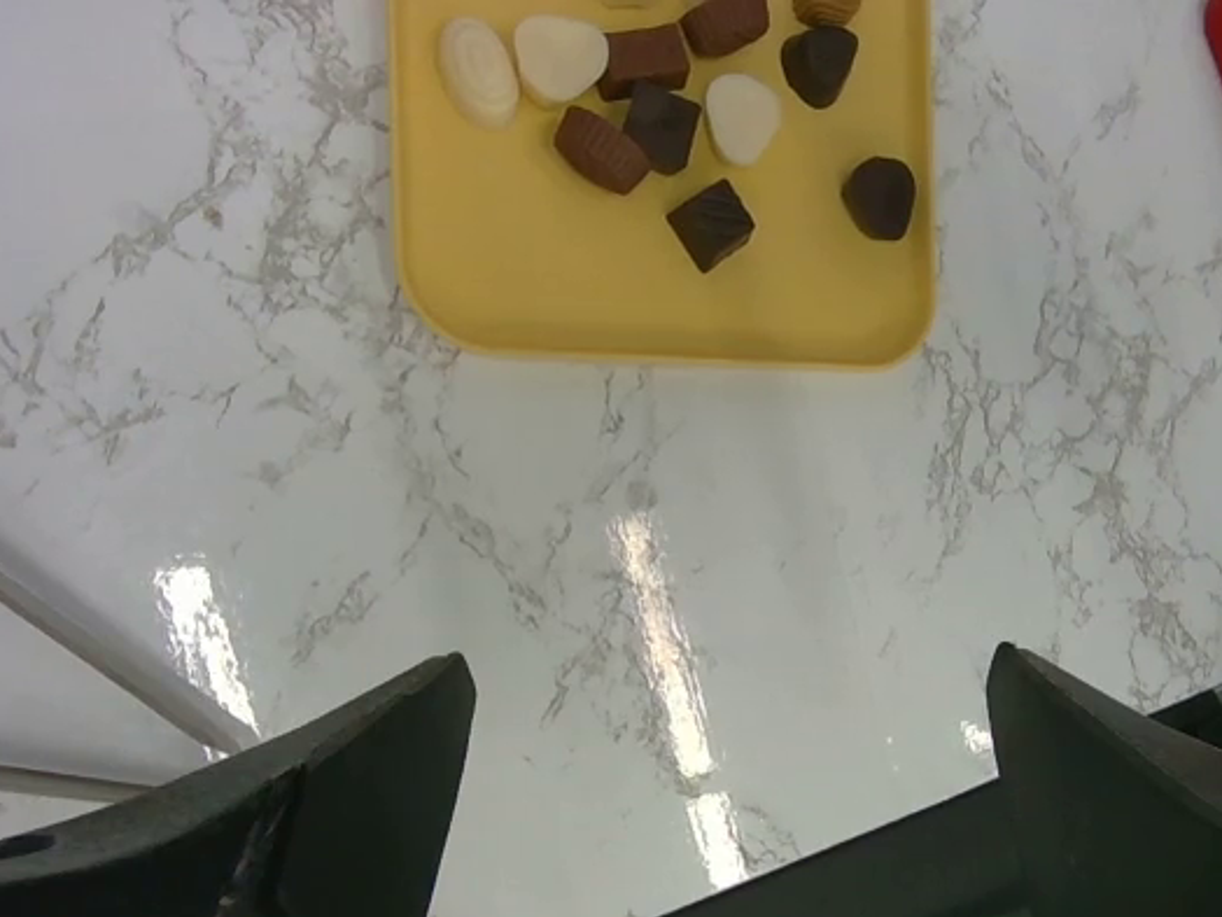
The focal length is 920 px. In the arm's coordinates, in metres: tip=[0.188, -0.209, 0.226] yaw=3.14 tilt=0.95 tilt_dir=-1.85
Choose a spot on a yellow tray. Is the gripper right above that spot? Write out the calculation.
Yellow tray: pixel (521, 257)
Going straight down, the gripper lands at: (529, 625)
Error right in the picture ≈ -0.005 m
Error up in the picture ≈ 0.139 m
Picture right, in the arm's axes = (cos(yaw), sin(yaw)) = (cos(3.14), sin(3.14)) = (-1.000, 0.002)
Picture up, in the arm's axes = (-sin(yaw), cos(yaw)) = (-0.002, -1.000)
Move = error right × picture right + error up × picture up = -0.005 × (-1.000, 0.002) + 0.139 × (-0.002, -1.000) = (0.005, -0.139) m
New position = tip + move = (0.188, -0.209) + (0.005, -0.139) = (0.193, -0.348) m
Distance to move = √(0.005² + (-0.139)²) = 0.139 m
Lined up (within 0.02 m)? 0.139 ≥ 0.02, so no
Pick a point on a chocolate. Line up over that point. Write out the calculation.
Chocolate: pixel (712, 222)
Going straight down, the gripper lands at: (529, 625)
Error right in the picture ≈ 0.067 m
Error up in the picture ≈ 0.156 m
Picture right, in the arm's axes = (cos(yaw), sin(yaw)) = (cos(3.14), sin(3.14)) = (-1.000, 0.002)
Picture up, in the arm's axes = (-sin(yaw), cos(yaw)) = (-0.002, -1.000)
Move = error right × picture right + error up × picture up = 0.067 × (-1.000, 0.002) + 0.156 × (-0.002, -1.000) = (-0.067, -0.156) m
New position = tip + move = (0.188, -0.209) + (-0.067, -0.156) = (0.121, -0.365) m
Distance to move = √((-0.067)² + (-0.156)²) = 0.170 m
Lined up already (within 0.02 m)? 0.170 ≥ 0.02, so no
